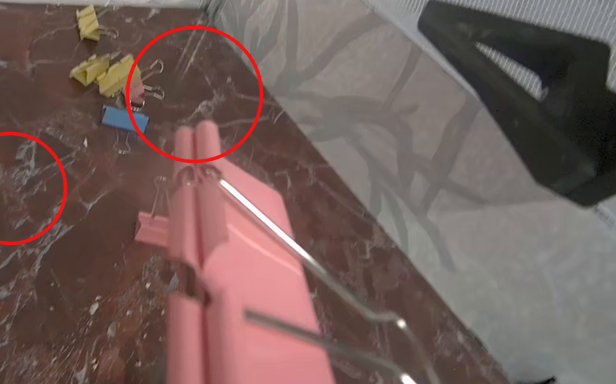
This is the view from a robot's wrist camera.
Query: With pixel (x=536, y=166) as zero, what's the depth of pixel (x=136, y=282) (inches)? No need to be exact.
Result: How much farther pixel (x=136, y=282) is than pixel (x=536, y=166) from the camera: 7 inches.
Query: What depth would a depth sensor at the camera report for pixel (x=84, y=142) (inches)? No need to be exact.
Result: The depth of pixel (x=84, y=142) is 16 inches.
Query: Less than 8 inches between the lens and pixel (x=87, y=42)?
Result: no
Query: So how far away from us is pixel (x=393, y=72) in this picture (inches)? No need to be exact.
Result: Pixel (x=393, y=72) lies at roughly 26 inches from the camera.
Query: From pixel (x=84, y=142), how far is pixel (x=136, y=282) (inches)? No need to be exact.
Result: The Euclidean distance from pixel (x=84, y=142) to pixel (x=136, y=282) measures 6 inches.
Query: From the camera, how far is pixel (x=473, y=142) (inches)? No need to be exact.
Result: The range from the camera to pixel (x=473, y=142) is 25 inches.
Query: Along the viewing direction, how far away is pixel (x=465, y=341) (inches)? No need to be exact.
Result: Pixel (x=465, y=341) appears at a camera distance of 23 inches.
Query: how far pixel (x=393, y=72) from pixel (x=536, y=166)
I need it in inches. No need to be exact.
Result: Going straight from pixel (x=393, y=72) to pixel (x=536, y=166) covers 19 inches.
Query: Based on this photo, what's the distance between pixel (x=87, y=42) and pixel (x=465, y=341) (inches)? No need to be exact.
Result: The direct distance between pixel (x=87, y=42) and pixel (x=465, y=341) works out to 23 inches.
